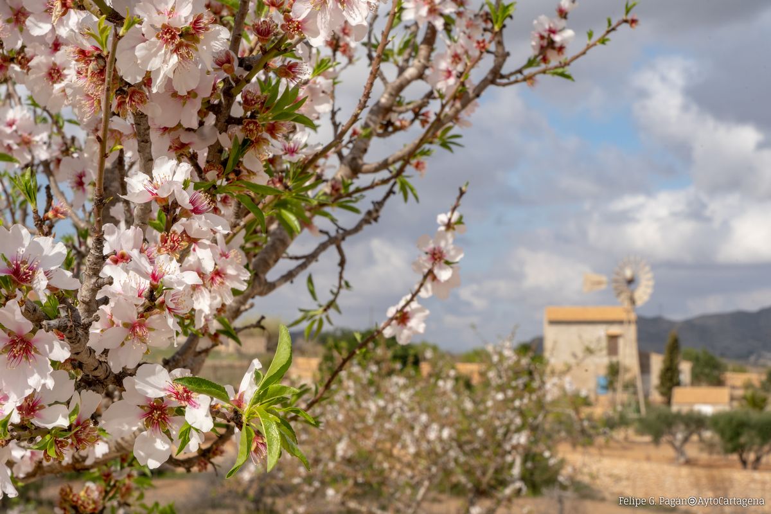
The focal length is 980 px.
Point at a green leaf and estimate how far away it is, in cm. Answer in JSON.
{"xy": [279, 359], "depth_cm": 58.6}
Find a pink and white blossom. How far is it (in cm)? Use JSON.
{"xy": [405, 320], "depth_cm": 66.0}
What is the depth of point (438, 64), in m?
0.68
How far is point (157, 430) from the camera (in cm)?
59.4
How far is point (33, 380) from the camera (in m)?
0.59
